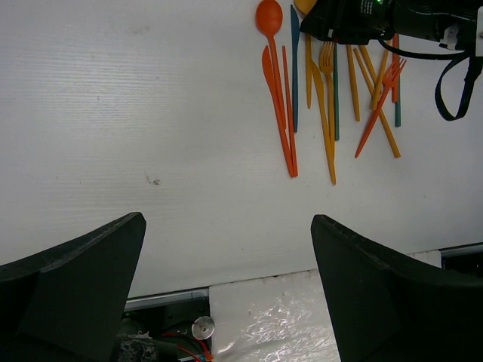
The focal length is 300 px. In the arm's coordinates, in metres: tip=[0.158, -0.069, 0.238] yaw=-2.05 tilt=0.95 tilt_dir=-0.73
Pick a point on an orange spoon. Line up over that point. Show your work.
Orange spoon: at (269, 15)
Where the gripper would land: (175, 203)
Gap right in the image ~ 0.122 m
Gap up in the image ~ 0.254 m
Image right, in the arm's axes = (cos(yaw), sin(yaw)) = (cos(-2.05), sin(-2.05)) = (-0.461, -0.887)
Image up, in the arm's axes = (-sin(yaw), cos(yaw)) = (0.887, -0.461)
Move = gap right * image right + gap up * image up = 0.122 * (-0.461, -0.887) + 0.254 * (0.887, -0.461) = (0.169, -0.225) m
Goal = tip + move = (0.158, -0.069) + (0.169, -0.225) = (0.327, -0.294) m
Length of the move = sqrt(0.169**2 + (-0.225)**2) = 0.281 m
Lined up to begin with (within 0.02 m)? 0.281 >= 0.02, so no
